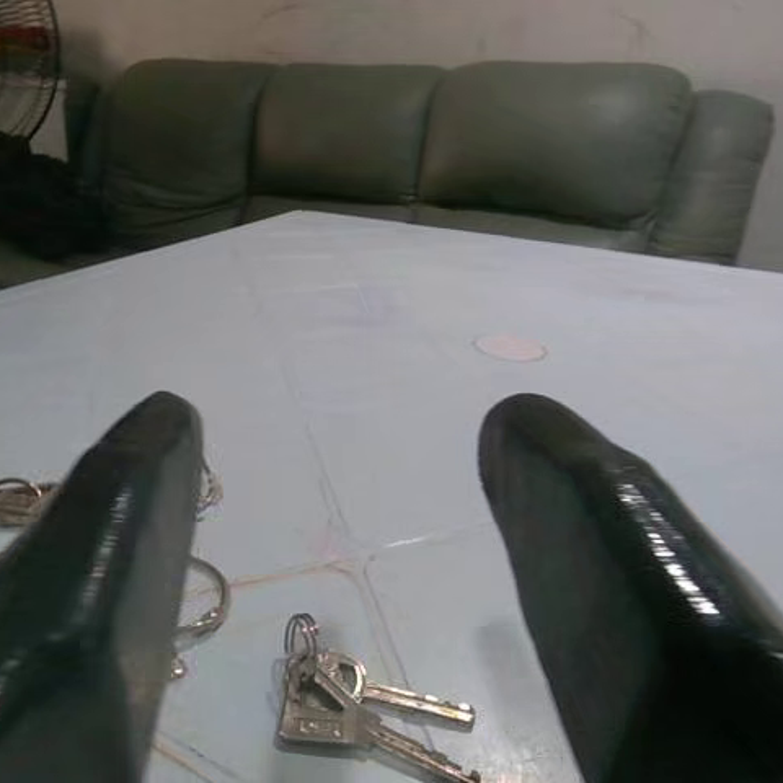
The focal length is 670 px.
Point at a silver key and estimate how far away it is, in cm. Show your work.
Position in the image: (343, 667)
Endpoints: (322, 666), (471, 727)
Size in pixels = √((471 - 322)² + (727 - 666)²) = 161 px
Physical size ≈ 4.7 cm
Depth = focal length · physical size / size in pixels = 670 · 4.7 / 161 = 19.6 cm
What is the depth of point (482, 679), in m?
0.207
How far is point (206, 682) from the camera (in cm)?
20.2
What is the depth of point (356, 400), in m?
0.381
